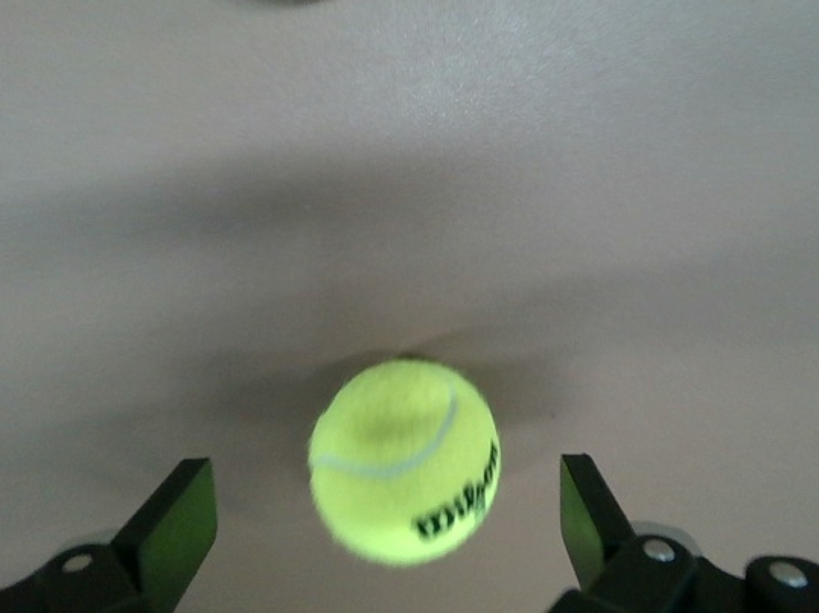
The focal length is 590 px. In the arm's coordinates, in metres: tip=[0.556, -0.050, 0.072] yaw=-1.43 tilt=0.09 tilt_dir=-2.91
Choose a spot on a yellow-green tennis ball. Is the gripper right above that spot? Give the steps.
Yellow-green tennis ball: at (404, 451)
Where the gripper would land: (393, 405)
Offset right in the image: about 0.004 m
Offset up in the image: about -0.011 m
Image right, in the arm's axes = (cos(yaw), sin(yaw)) = (cos(-1.43), sin(-1.43)) = (0.140, -0.990)
Image up, in the arm's axes = (-sin(yaw), cos(yaw)) = (0.990, 0.140)
Move = offset right * image right + offset up * image up = 0.004 * (0.140, -0.990) + (-0.011) * (0.990, 0.140) = (-0.010, -0.005) m
Target = tip + move = (0.556, -0.050) + (-0.010, -0.005) = (0.546, -0.055) m
Length of the move = sqrt((-0.010)^2 + (-0.005)^2) = 0.011 m
Lined up (within 0.02 m)? 0.011 < 0.02, so yes
